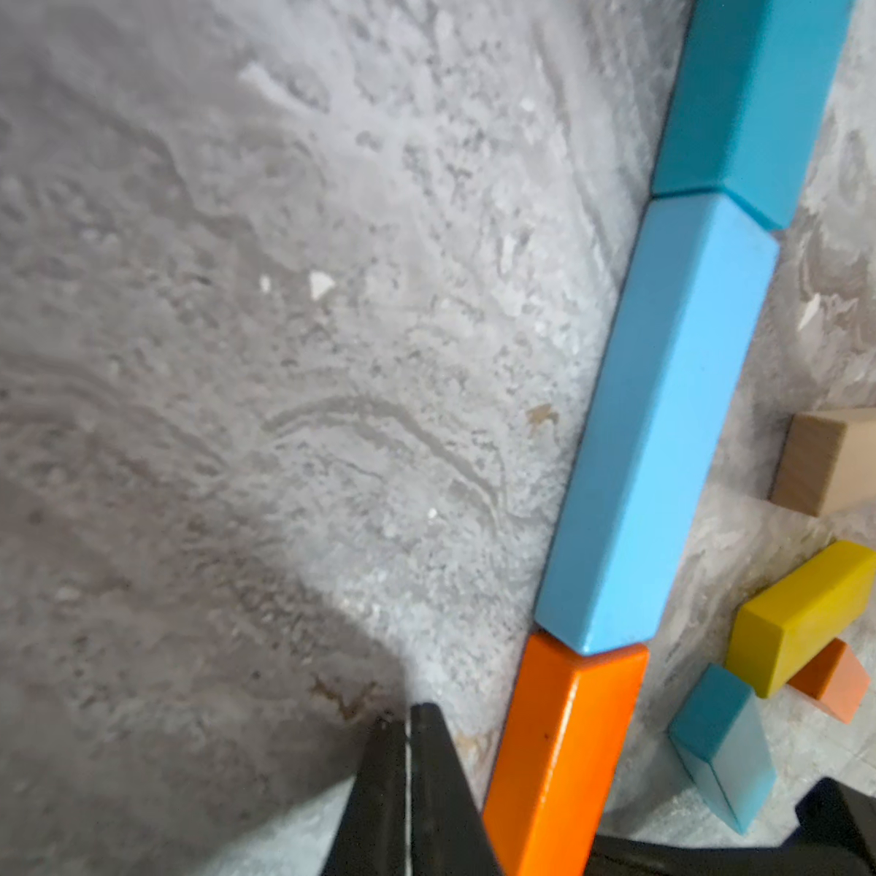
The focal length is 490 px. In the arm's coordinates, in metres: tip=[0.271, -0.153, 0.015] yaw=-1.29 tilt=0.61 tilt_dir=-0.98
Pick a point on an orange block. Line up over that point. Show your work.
Orange block: pixel (574, 695)
Where the gripper would land: (403, 718)
Error right in the image ≈ 0.033 m
Error up in the image ≈ 0.001 m
Image right, in the arm's axes = (cos(yaw), sin(yaw)) = (cos(-1.29), sin(-1.29)) = (0.277, -0.961)
Image up, in the arm's axes = (-sin(yaw), cos(yaw)) = (0.961, 0.277)
Move = error right × image right + error up × image up = 0.033 × (0.277, -0.961) + 0.001 × (0.961, 0.277) = (0.010, -0.031) m
Goal = tip + move = (0.271, -0.153) + (0.010, -0.031) = (0.281, -0.184) m
Distance to move = √(0.010² + (-0.031)²) = 0.033 m
Lined up to begin with (within 0.02 m)? 0.033 ≥ 0.02, so no
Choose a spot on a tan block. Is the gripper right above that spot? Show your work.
Tan block: pixel (852, 448)
Where the gripper would land: (403, 718)
Error right in the image ≈ 0.156 m
Error up in the image ≈ 0.030 m
Image right, in the arm's axes = (cos(yaw), sin(yaw)) = (cos(-1.29), sin(-1.29)) = (0.277, -0.961)
Image up, in the arm's axes = (-sin(yaw), cos(yaw)) = (0.961, 0.277)
Move = error right × image right + error up × image up = 0.156 × (0.277, -0.961) + 0.030 × (0.961, 0.277) = (0.072, -0.142) m
Goal = tip + move = (0.271, -0.153) + (0.072, -0.142) = (0.343, -0.295) m
Distance to move = √(0.072² + (-0.142)²) = 0.159 m
Lined up (within 0.02 m)? 0.159 ≥ 0.02, so no
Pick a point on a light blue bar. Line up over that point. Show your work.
Light blue bar: pixel (706, 253)
Where the gripper would land: (403, 718)
Error right in the image ≈ 0.055 m
Error up in the image ≈ 0.081 m
Image right, in the arm's axes = (cos(yaw), sin(yaw)) = (cos(-1.29), sin(-1.29)) = (0.277, -0.961)
Image up, in the arm's axes = (-sin(yaw), cos(yaw)) = (0.961, 0.277)
Move = error right × image right + error up × image up = 0.055 × (0.277, -0.961) + 0.081 × (0.961, 0.277) = (0.093, -0.030) m
Goal = tip + move = (0.271, -0.153) + (0.093, -0.030) = (0.364, -0.183) m
Distance to move = √(0.093² + (-0.030)²) = 0.098 m
Lined up to begin with (within 0.02 m)? 0.098 ≥ 0.02, so no
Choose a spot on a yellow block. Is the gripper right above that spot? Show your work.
Yellow block: pixel (793, 618)
Where the gripper would land: (403, 718)
Error right in the image ≈ 0.150 m
Error up in the image ≈ -0.028 m (measured in the arm's xy plane; from this camera angle, the point appears above the landing spot)
Image right, in the arm's axes = (cos(yaw), sin(yaw)) = (cos(-1.29), sin(-1.29)) = (0.277, -0.961)
Image up, in the arm's axes = (-sin(yaw), cos(yaw)) = (0.961, 0.277)
Move = error right × image right + error up × image up = 0.150 × (0.277, -0.961) + (-0.028) × (0.961, 0.277) = (0.015, -0.152) m
Goal = tip + move = (0.271, -0.153) + (0.015, -0.152) = (0.286, -0.305) m
Distance to move = √(0.015² + (-0.152)²) = 0.153 m
Lined up (within 0.02 m)? 0.153 ≥ 0.02, so no
